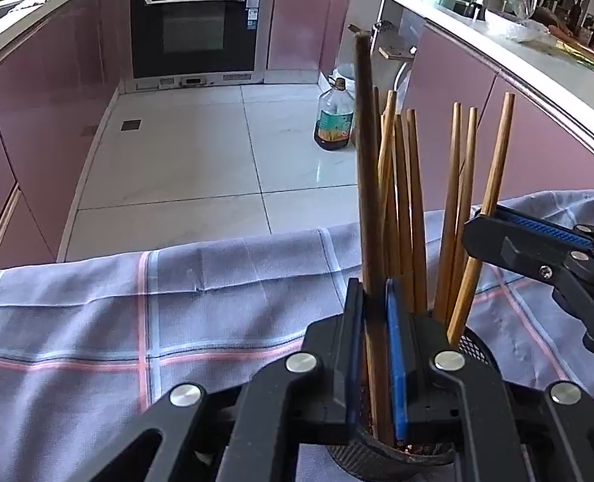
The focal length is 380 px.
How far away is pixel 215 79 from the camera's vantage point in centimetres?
210.8

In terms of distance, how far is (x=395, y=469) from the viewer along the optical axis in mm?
188

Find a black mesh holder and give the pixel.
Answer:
[392,461]

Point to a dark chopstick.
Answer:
(368, 164)

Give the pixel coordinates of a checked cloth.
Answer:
(64,348)

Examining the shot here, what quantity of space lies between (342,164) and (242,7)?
3.530ft

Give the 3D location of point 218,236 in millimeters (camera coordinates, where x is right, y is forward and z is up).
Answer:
(-283, 1349, 12)

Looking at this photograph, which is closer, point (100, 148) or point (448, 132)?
point (448, 132)

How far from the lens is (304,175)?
5.309 feet

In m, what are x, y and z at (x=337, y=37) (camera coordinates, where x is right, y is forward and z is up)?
(0.191, 1.895, 1.138)

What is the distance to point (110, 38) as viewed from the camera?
1.653 m

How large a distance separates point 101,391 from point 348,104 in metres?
1.605

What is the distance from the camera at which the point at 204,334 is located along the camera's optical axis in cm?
28.5

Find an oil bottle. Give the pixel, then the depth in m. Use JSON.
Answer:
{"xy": [335, 118], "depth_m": 1.648}

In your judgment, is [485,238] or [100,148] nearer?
[485,238]

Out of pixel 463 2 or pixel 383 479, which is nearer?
pixel 383 479

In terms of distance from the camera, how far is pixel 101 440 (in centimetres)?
21.5

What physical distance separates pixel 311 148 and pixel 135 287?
1.542 meters

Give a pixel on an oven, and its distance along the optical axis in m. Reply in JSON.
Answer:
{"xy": [196, 21], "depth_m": 1.803}

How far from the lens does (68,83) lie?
1167 mm

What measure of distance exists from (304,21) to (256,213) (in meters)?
1.260

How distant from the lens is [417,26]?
1.148m
